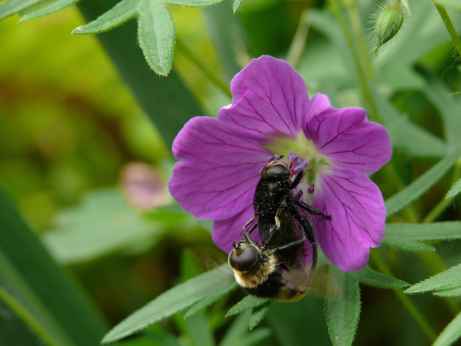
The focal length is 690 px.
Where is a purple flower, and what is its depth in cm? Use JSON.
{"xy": [279, 133], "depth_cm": 10.3}
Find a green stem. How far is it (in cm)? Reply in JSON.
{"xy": [404, 297], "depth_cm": 10.2}
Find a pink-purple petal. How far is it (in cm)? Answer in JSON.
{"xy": [349, 217], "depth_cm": 9.3}
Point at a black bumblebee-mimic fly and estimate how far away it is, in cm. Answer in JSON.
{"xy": [276, 238], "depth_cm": 9.7}
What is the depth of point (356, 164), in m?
0.092
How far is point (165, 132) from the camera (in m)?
0.119
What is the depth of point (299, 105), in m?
0.094
